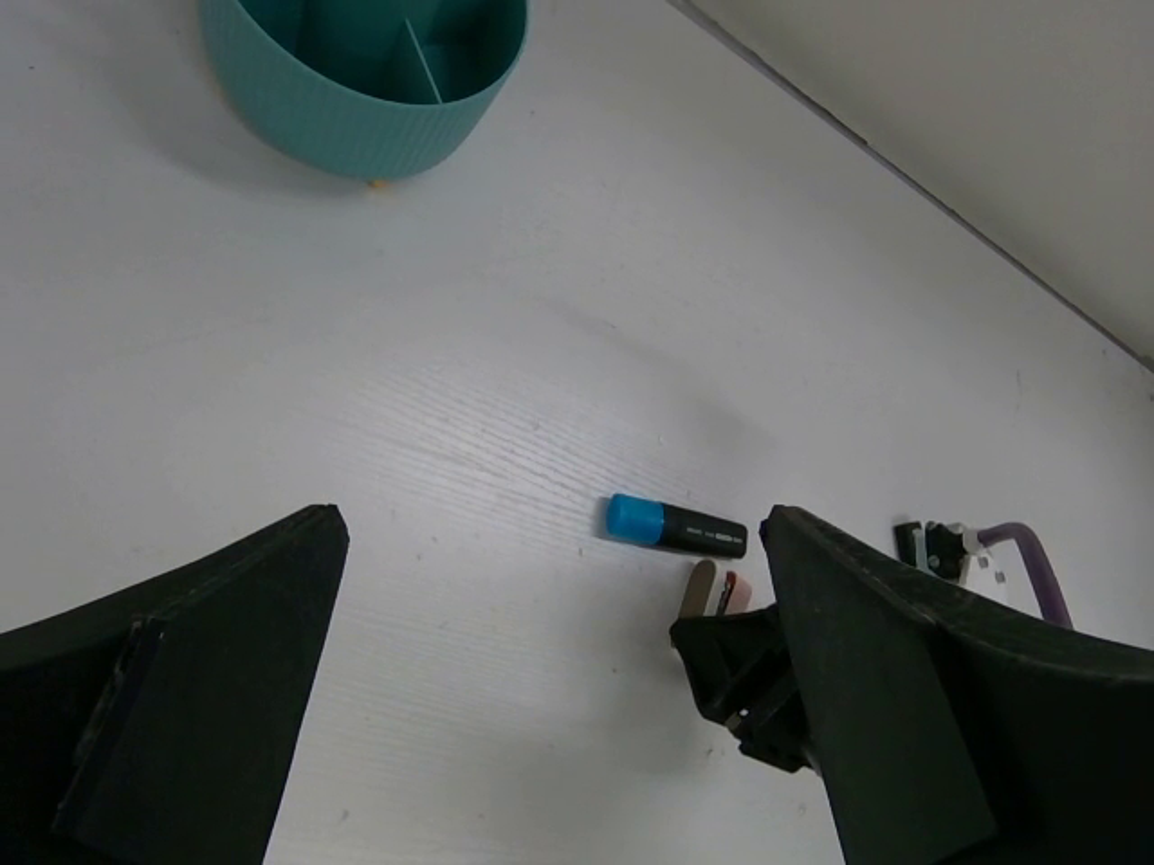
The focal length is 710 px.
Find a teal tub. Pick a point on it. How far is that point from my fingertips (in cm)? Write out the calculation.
Where the fingertips would meet: at (554, 519), depth ≈ 14.9 cm
Teal tub: at (302, 71), depth ≈ 29.4 cm
Ahead = object depth - fingertip depth = 29.4 - 14.9 = 14.5 cm
Right of the fingertips ≈ -11.2 cm
Down from the fingertips ≈ -17.3 cm
Distance = √(ahead² + right² + down²) = √(14.5² + (-11.2)² + (-17.3)²) = 25.2 cm
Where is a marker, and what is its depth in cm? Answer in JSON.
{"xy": [655, 523], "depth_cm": 43.2}
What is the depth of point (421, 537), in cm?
37.9
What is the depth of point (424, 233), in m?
0.41
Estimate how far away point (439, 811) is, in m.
0.36
